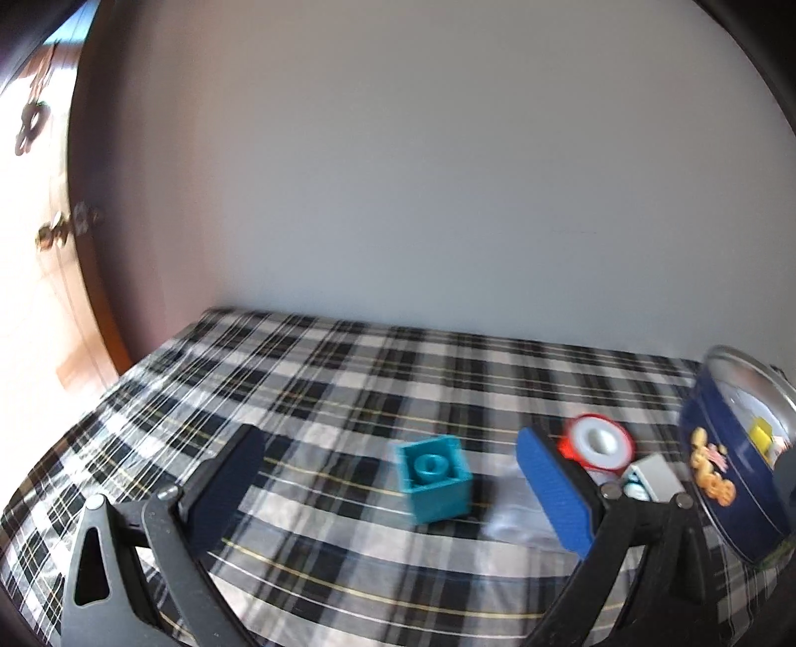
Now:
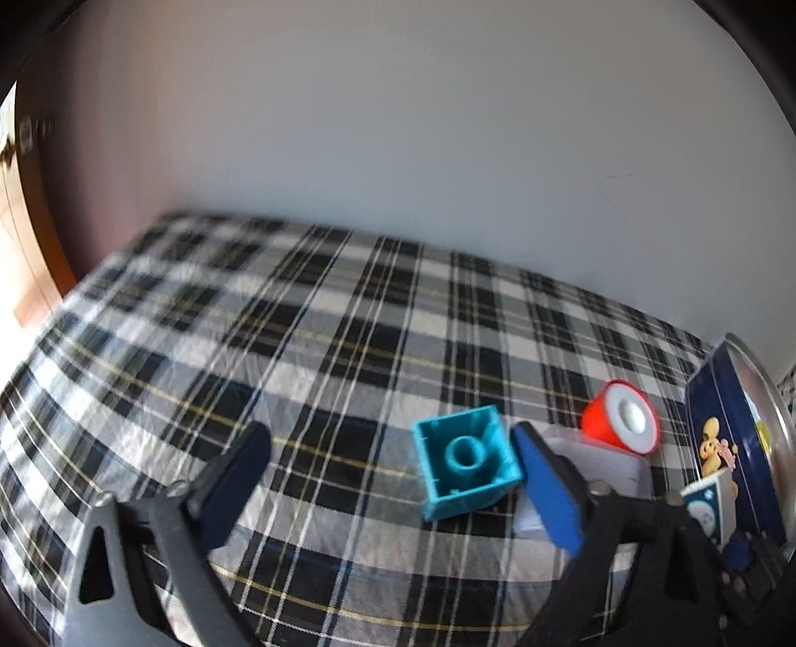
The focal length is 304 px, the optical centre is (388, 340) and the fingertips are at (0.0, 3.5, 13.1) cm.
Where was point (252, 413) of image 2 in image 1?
[292, 455]
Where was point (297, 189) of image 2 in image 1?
[322, 292]
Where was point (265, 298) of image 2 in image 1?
[301, 378]
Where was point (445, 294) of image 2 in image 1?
[442, 368]
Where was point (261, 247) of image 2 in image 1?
[297, 339]
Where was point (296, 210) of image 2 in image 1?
[323, 309]
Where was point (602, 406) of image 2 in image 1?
[568, 437]
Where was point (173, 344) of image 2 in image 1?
[231, 410]
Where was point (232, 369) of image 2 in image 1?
[277, 427]
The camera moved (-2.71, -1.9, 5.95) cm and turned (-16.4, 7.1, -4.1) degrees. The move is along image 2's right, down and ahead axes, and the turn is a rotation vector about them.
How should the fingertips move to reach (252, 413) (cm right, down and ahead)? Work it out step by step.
Match in image 1: (292, 455)
Lens distortion: too large to triangulate
Depth ≈ 13.9 cm
Right of the camera ≈ -6.8 cm
Down from the camera ≈ 3.6 cm
From the fingertips = (right, down, depth) − fingertips = (-6.8, 3.6, 13.9) − (0.0, 3.5, 13.1) = (-6.8, 0.1, 0.8) cm
Between the fingers? no
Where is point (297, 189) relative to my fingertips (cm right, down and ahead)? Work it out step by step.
Match in image 1: (322, 292)
Lens distortion: too large to triangulate
Depth ≈ 26.6 cm
Right of the camera ≈ -9.1 cm
Down from the camera ≈ -15.0 cm
From the fingertips = (right, down, depth) − fingertips = (-9.1, -15.0, 26.6) − (0.0, 3.5, 13.1) = (-9.1, -18.5, 13.5) cm
Between the fingers? no
